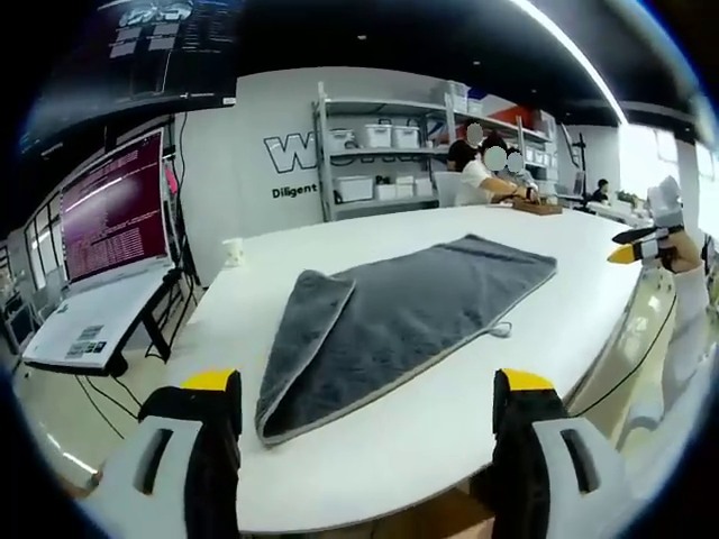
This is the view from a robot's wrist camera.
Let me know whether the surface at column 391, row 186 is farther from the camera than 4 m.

No

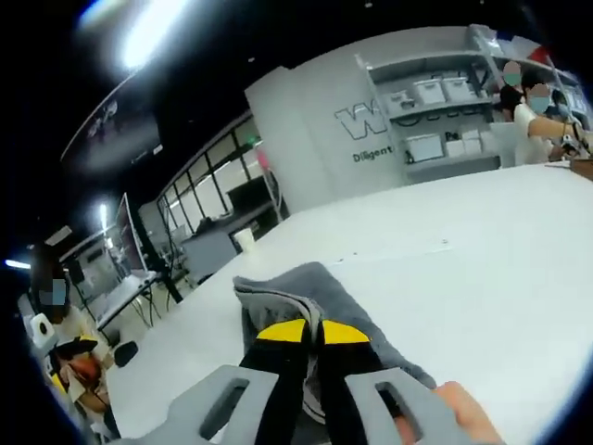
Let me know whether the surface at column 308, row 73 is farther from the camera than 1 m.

Yes

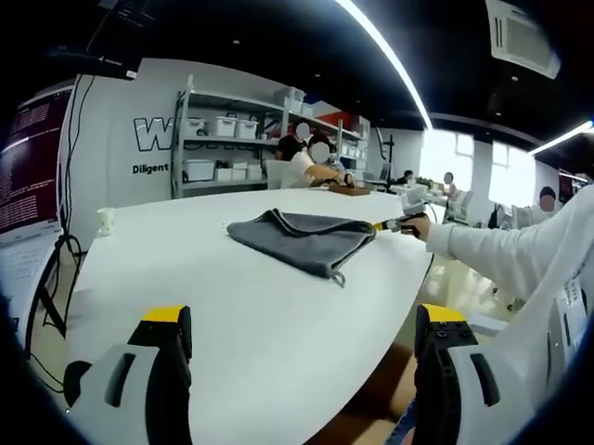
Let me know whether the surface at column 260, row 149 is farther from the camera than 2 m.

Yes

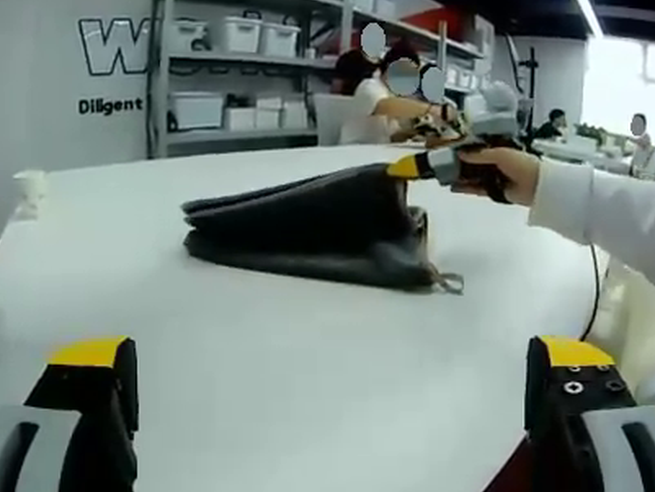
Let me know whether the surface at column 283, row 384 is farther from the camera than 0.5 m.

No

